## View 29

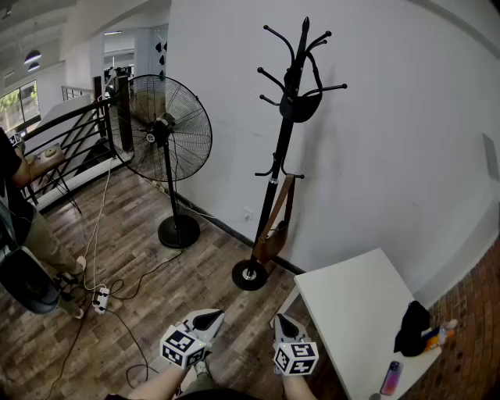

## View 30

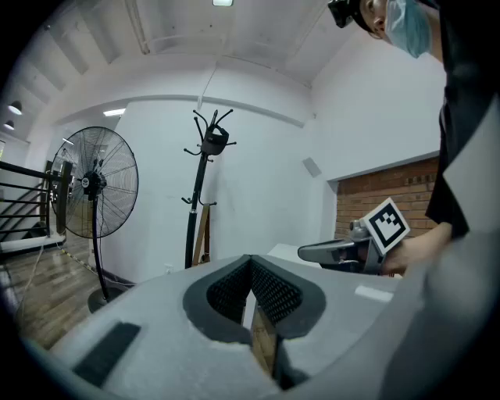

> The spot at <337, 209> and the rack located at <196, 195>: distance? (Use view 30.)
about 129.0 cm
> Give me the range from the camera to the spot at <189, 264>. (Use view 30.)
about 67.2 cm
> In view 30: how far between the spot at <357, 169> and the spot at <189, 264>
about 143.2 cm
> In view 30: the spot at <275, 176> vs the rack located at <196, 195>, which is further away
the spot at <275, 176>
